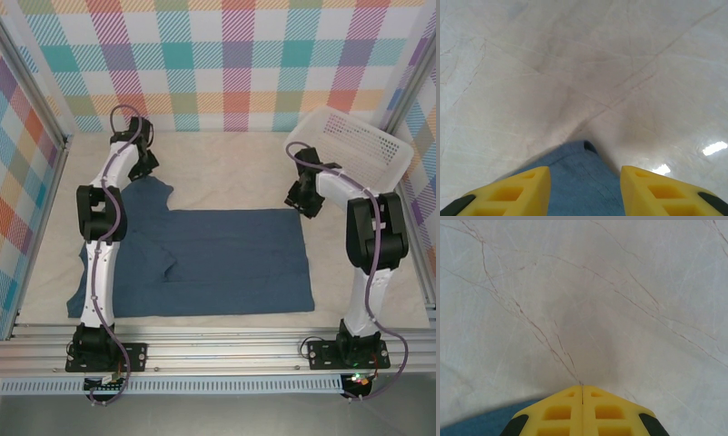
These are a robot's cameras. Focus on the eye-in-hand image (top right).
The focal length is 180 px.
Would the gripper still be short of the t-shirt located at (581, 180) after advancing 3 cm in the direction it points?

no

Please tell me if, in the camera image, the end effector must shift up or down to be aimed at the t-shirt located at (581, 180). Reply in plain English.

In the wrist camera image, pointing straight at the t-shirt located at (581, 180) requires the gripper to move down.

